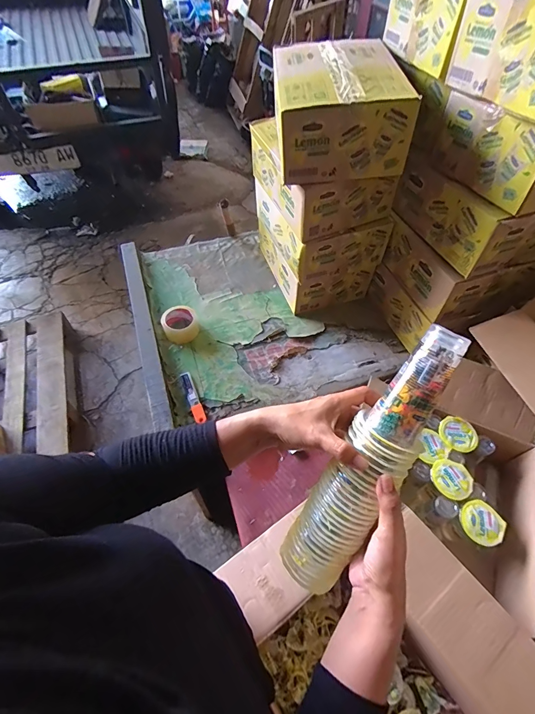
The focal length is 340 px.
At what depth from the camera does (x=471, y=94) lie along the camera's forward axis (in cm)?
58.2

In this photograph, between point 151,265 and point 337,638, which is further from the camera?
point 151,265

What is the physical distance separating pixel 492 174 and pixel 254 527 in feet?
2.606

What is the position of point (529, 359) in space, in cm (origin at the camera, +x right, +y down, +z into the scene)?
(52.4, 0.4, 68.4)

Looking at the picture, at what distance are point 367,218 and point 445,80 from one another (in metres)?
0.270

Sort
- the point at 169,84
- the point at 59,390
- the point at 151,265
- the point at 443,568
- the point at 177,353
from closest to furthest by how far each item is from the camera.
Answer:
1. the point at 443,568
2. the point at 177,353
3. the point at 151,265
4. the point at 59,390
5. the point at 169,84

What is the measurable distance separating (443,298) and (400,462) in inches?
20.93

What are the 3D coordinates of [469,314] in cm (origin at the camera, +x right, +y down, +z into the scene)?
(48.8, -10.3, 82.7)

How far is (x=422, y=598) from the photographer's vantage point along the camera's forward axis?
21.31 inches

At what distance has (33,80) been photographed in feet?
5.159

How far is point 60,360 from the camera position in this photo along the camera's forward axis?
1.558 m

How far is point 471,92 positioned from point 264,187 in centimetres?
47.9

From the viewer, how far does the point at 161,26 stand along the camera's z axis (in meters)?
1.614

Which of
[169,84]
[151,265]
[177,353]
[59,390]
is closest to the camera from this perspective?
[177,353]

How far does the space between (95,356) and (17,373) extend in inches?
13.23

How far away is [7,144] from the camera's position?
1559 mm

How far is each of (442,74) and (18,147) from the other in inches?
71.32

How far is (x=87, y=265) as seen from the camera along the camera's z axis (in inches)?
83.68

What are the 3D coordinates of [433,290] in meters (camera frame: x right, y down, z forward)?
(0.378, -0.151, 0.779)

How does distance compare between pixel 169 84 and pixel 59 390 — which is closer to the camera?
pixel 59 390

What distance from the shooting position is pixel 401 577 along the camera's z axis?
1.079 ft

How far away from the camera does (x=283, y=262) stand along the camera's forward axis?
0.952m

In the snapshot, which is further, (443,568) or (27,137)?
(27,137)
